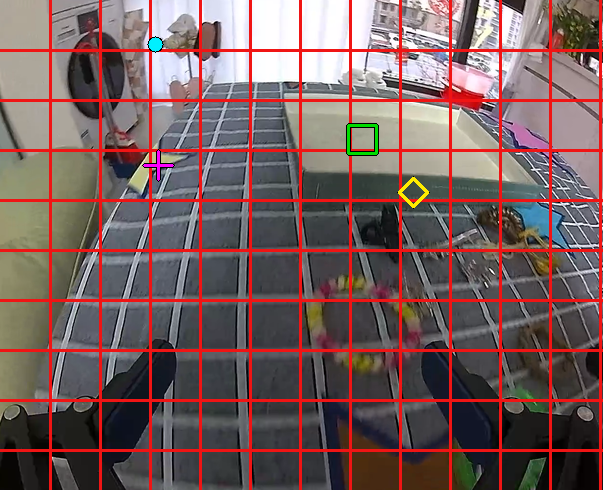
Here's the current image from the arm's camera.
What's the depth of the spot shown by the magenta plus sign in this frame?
~28.7 cm.
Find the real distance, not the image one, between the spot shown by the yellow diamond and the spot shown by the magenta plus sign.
~26.2 cm.
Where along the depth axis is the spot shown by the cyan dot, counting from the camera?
~140.4 cm.
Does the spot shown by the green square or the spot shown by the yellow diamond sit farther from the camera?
The spot shown by the green square.
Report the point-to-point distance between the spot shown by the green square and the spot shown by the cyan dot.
~189.0 cm.
